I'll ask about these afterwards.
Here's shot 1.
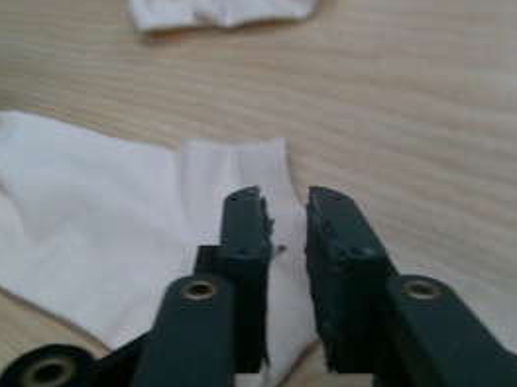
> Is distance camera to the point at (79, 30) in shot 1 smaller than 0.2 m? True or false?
False
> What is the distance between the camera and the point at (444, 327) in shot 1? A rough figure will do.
0.06 m
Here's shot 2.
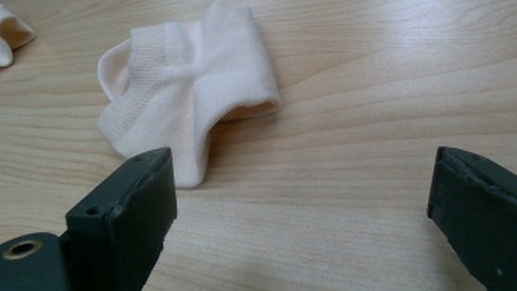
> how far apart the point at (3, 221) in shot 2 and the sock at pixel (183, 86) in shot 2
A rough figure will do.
0.11 m
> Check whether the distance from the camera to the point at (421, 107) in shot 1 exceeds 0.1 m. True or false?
True
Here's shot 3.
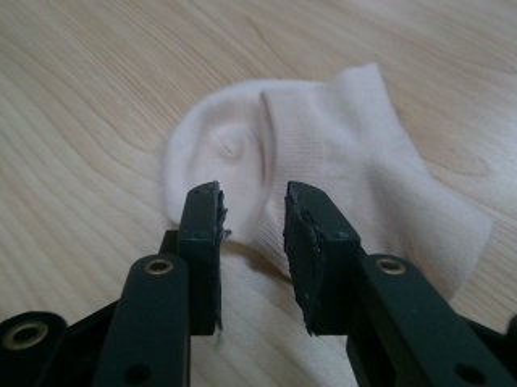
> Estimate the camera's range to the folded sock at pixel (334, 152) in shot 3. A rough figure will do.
0.13 m
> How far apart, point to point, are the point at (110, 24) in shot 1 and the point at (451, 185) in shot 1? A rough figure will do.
0.21 m
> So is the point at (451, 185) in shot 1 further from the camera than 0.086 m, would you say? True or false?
True
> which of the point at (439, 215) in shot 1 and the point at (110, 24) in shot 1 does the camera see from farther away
The point at (110, 24) in shot 1
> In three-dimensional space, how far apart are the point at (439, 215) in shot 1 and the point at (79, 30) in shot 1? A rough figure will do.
0.23 m
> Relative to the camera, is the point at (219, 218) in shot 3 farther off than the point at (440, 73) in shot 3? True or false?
False
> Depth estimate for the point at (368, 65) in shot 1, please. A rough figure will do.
0.18 m
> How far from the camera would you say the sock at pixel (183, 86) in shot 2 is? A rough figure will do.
0.16 m
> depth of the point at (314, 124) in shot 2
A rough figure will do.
0.14 m
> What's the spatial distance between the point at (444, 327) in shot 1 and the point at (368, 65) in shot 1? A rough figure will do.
0.14 m
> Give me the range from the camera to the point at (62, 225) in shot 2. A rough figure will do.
0.15 m
